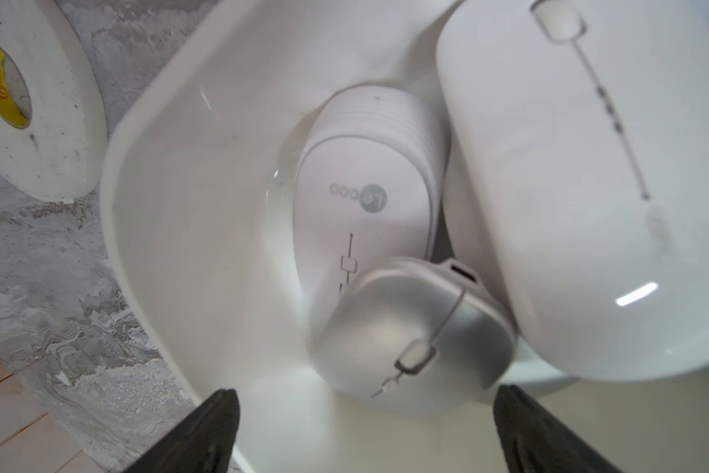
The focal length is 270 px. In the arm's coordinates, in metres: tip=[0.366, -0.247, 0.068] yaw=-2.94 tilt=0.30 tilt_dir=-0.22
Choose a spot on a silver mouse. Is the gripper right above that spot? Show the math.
Silver mouse: pixel (415, 345)
Where the gripper would land: (394, 307)
Offset right in the image ≈ 0.015 m
Offset up in the image ≈ 0.020 m (measured parallel to the ground, though from here the point appears below the landing spot)
Image right, in the arm's axes = (cos(yaw), sin(yaw)) = (cos(-2.94), sin(-2.94)) = (-0.980, -0.200)
Image up, in the arm's axes = (-sin(yaw), cos(yaw)) = (0.200, -0.980)
Move = offset right × image right + offset up × image up = 0.015 × (-0.980, -0.200) + 0.020 × (0.200, -0.980) = (-0.011, -0.023) m
Goal = tip + move = (0.366, -0.247) + (-0.011, -0.023) = (0.355, -0.270) m
Length of the move = √((-0.011)² + (-0.023)²) = 0.025 m
Lined up (within 0.02 m)? 0.025 ≥ 0.02, so no
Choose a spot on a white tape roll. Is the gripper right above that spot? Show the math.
White tape roll: pixel (49, 155)
Where the gripper would land: (394, 307)
Offset right in the image ≈ -0.210 m
Offset up in the image ≈ 0.071 m
Image right, in the arm's axes = (cos(yaw), sin(yaw)) = (cos(-2.94), sin(-2.94)) = (-0.980, -0.200)
Image up, in the arm's axes = (-sin(yaw), cos(yaw)) = (0.200, -0.980)
Move = offset right × image right + offset up × image up = -0.210 × (-0.980, -0.200) + 0.071 × (0.200, -0.980) = (0.220, -0.028) m
Goal = tip + move = (0.366, -0.247) + (0.220, -0.028) = (0.586, -0.275) m
Length of the move = √(0.220² + (-0.028)²) = 0.222 m
Lined up (within 0.02 m)? 0.222 ≥ 0.02, so no
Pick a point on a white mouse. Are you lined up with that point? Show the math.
White mouse: pixel (605, 112)
Where the gripper would land: (394, 307)
Offset right in the image ≈ 0.055 m
Offset up in the image ≈ 0.084 m
Image right, in the arm's axes = (cos(yaw), sin(yaw)) = (cos(-2.94), sin(-2.94)) = (-0.980, -0.200)
Image up, in the arm's axes = (-sin(yaw), cos(yaw)) = (0.200, -0.980)
Move = offset right × image right + offset up × image up = 0.055 × (-0.980, -0.200) + 0.084 × (0.200, -0.980) = (-0.037, -0.093) m
Goal = tip + move = (0.366, -0.247) + (-0.037, -0.093) = (0.329, -0.340) m
Length of the move = √((-0.037)² + (-0.093)²) = 0.100 m
Lined up (within 0.02 m)? 0.100 ≥ 0.02, so no
